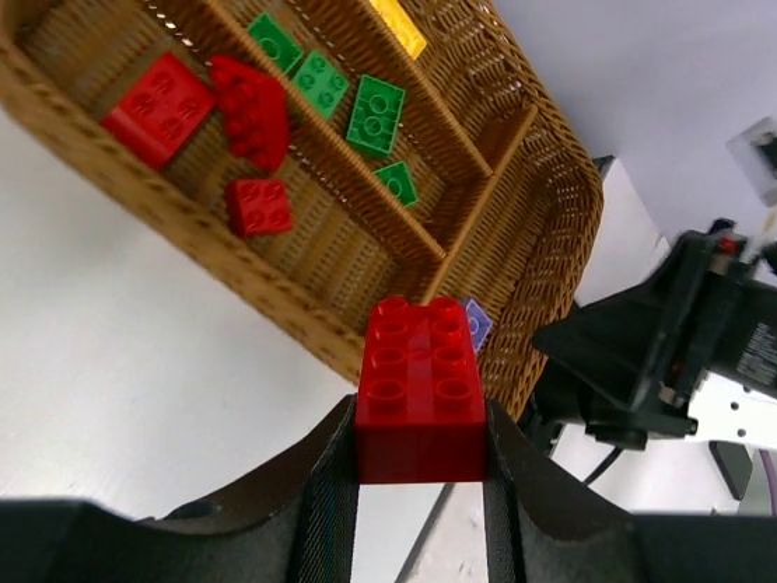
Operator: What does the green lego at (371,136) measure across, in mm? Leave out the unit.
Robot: 32
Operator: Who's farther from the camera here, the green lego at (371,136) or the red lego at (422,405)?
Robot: green lego
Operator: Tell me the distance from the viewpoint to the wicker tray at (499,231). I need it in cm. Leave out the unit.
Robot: 49.4
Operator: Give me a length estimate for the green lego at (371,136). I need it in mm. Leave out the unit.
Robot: 51
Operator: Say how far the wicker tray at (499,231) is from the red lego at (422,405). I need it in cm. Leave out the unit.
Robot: 38.4
